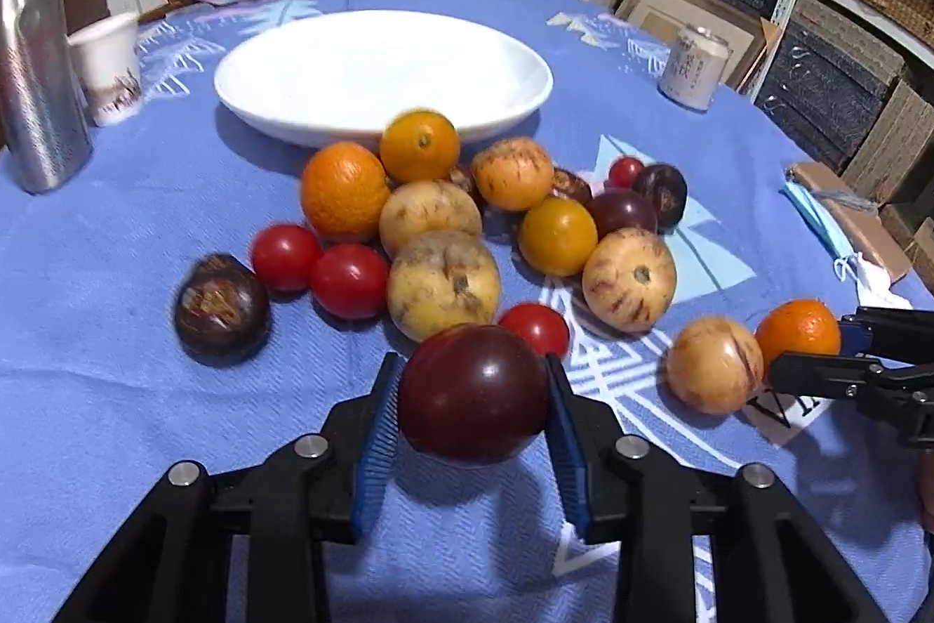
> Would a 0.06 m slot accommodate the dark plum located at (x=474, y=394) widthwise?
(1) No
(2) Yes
(2)
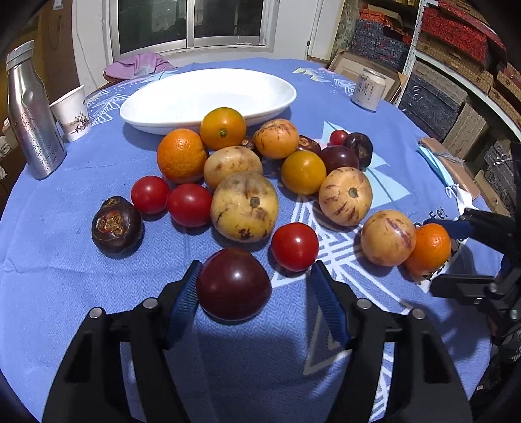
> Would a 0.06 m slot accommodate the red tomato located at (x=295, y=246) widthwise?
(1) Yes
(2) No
(1)
